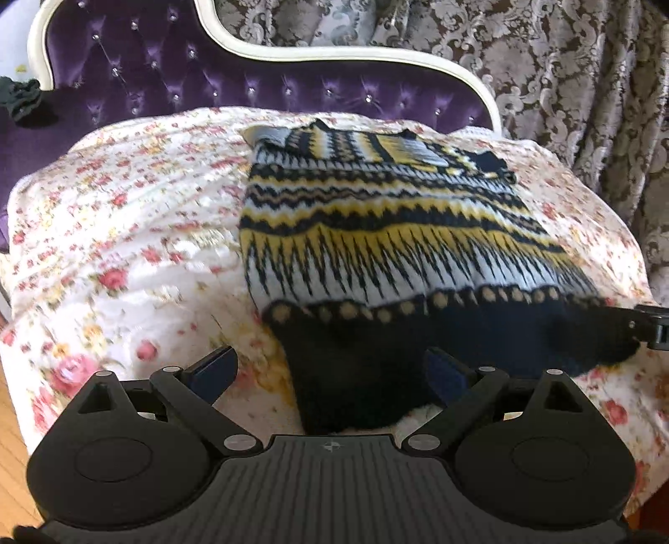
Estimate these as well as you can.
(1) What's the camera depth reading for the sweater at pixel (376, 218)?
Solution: 10.3 inches.
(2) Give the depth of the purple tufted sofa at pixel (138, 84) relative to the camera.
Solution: 20.5 inches.
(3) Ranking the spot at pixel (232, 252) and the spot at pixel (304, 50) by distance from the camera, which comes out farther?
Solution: The spot at pixel (304, 50).
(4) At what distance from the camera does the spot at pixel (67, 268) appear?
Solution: 9.9 inches.
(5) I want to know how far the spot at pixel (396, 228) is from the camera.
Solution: 10.1 inches.
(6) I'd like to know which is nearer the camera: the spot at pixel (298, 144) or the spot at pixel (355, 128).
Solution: The spot at pixel (298, 144).
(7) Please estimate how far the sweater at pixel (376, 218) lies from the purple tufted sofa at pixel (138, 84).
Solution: 27.1 inches.
